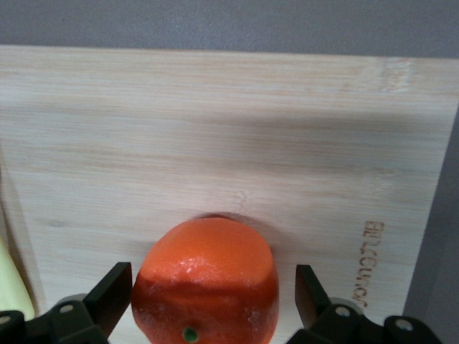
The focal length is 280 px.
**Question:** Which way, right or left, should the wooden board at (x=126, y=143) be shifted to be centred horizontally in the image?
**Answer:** Right.

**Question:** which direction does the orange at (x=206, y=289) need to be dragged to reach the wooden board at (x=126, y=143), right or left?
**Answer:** Left.

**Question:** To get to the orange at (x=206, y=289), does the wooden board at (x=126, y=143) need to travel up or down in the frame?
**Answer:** Down.

